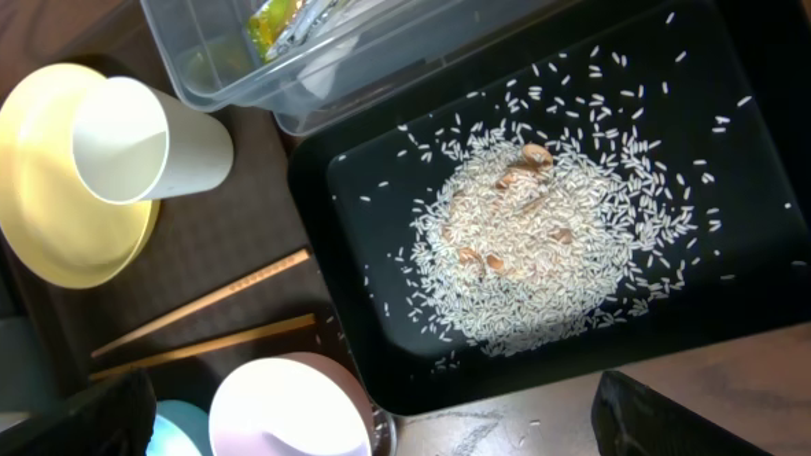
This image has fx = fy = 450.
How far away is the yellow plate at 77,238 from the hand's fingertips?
39.4 centimeters
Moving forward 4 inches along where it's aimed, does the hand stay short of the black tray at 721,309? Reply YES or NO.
YES
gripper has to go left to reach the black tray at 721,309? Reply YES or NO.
NO
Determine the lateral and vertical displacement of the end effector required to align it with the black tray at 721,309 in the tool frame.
right: 19.7 centimeters, down: 6.5 centimeters
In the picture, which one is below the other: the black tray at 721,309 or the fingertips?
the fingertips
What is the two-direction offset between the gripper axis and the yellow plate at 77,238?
left: 25.9 centimeters, down: 8.6 centimeters
